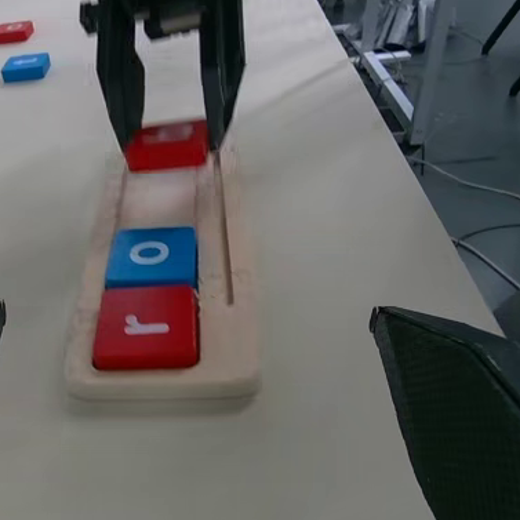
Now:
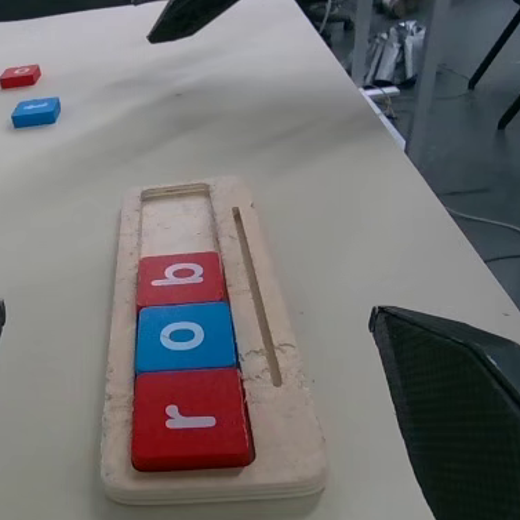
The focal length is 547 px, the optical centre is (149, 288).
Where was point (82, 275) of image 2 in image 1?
[62, 214]
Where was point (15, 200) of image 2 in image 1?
[4, 147]
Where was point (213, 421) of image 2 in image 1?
[166, 328]
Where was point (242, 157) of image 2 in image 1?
hidden
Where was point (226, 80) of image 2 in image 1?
hidden
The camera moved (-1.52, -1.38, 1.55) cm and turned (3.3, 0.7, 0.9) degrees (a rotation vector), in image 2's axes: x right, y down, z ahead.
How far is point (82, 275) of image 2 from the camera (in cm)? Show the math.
In image 1: (62, 214)
Lens distortion: small
With the camera's turn undone = (62, 214) rotated by (-3.3, -0.7, -0.9) degrees = (55, 247)
Disparity in y = 247 - 275 = -28 px
Pixels from centre = 247 - 288 = -41 px
Depth = (focal length × move down - pixels from centre × move ahead) / disparity = (547 × (-1.38) - (-41) × 1.55) / (-28) = (-754.86 - (-63.55)) / (-28) = -691.31 / (-28) = 24.7 cm
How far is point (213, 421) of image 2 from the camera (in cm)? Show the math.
In image 1: (166, 328)
Lens distortion: small
With the camera's turn undone = (166, 328) rotated by (-3.3, -0.7, -0.9) degrees = (160, 360)
Disparity in y = 360 - 421 = -61 px
Pixels from centre = 360 - 288 = 72 px
Depth = (focal length × move down - pixels from centre × move ahead) / disparity = (547 × (-1.38) - 72 × 1.55) / (-61) = (-754.86 - 111.6) / (-61) = -866.46 / (-61) = 14.2 cm
